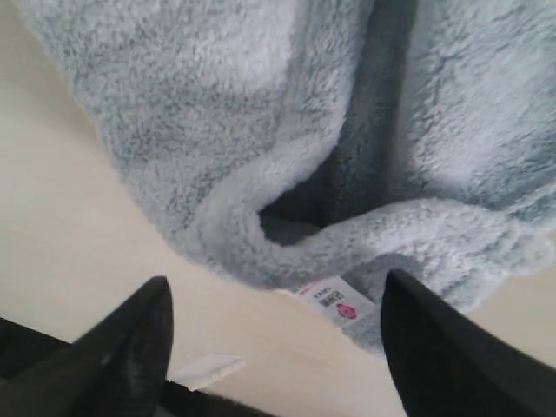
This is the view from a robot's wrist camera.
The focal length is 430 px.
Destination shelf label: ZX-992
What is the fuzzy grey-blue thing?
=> It looks like a soft, fluffy cloth, such as a towel.
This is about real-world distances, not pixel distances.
Measure the straight-line distance from point column 89, row 244 to point column 51, row 301. Use a full sentence.
=> The 3D distance between point column 89, row 244 and point column 51, row 301 comes to 62 mm.
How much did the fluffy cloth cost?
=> I can't tell its price from the photo.
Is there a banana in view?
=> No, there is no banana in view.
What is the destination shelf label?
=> ZX-992
Is the care tag seen at column 334, row 304 or is point column 420, row 292 the farther one from the camera? Use a full sentence.
=> Of the care tag seen at column 334, row 304 and point column 420, row 292, the camera is farther from the care tag seen at column 334, row 304.
